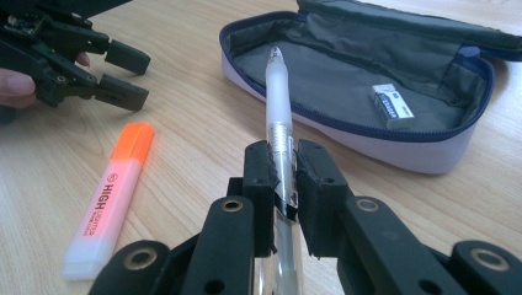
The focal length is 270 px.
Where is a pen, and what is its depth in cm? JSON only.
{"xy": [91, 248], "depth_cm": 15.5}
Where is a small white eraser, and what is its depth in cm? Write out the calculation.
Location: (394, 110)
Edge pixels: (379, 112), (403, 100)
Span in the image = sqrt((403 - 379)^2 + (112 - 100)^2) = 27 px
Actual span: about 2.1 cm
Distance = focal length * actual span / span in the image = 270 * 2.1 / 27 = 21.0 cm
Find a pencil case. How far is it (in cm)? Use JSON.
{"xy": [357, 46], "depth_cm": 26.7}
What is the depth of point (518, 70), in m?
0.248
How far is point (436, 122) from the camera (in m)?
0.202
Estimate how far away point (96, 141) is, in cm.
23.4
